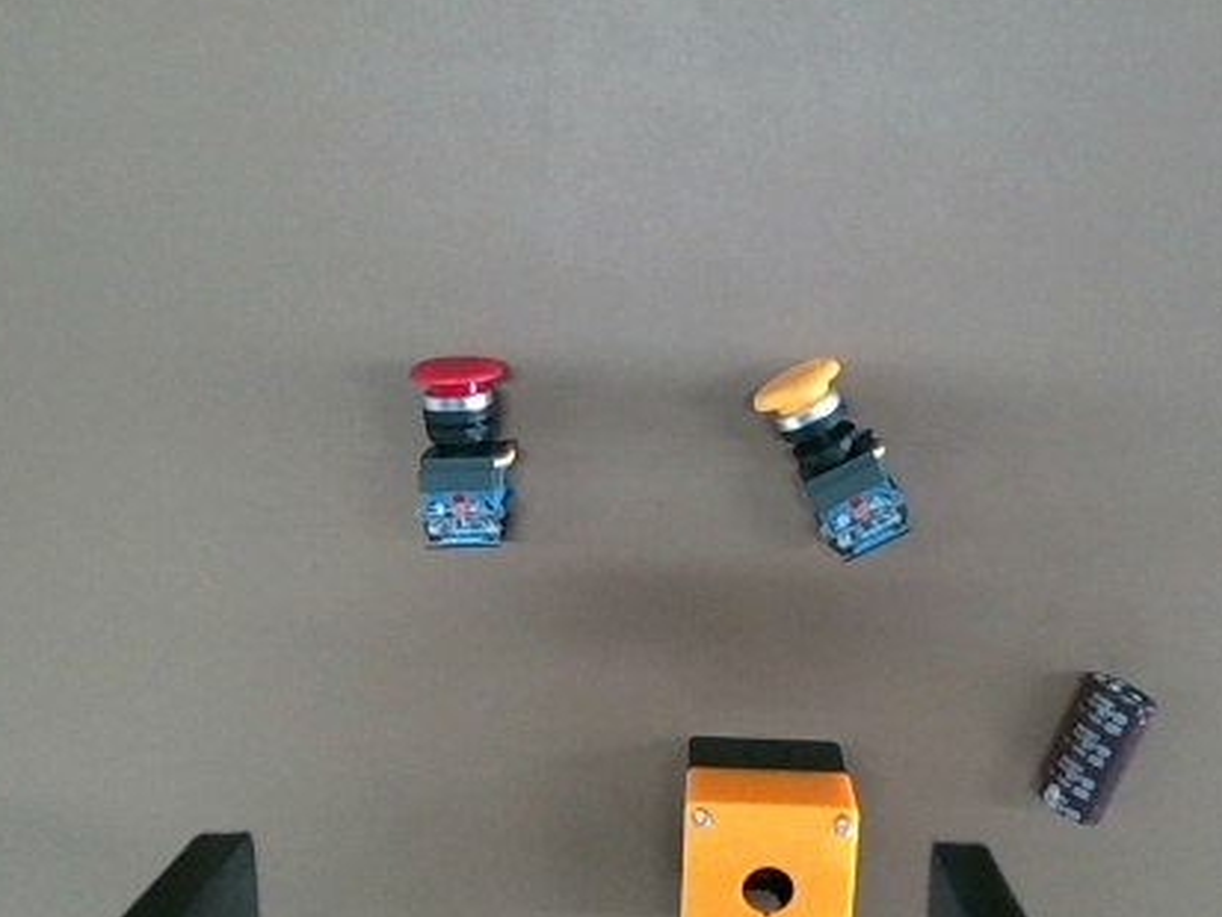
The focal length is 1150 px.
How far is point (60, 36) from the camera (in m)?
0.470
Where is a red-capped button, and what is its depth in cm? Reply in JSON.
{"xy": [451, 377], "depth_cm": 47.4}
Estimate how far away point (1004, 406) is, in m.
0.492
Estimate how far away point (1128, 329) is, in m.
0.484
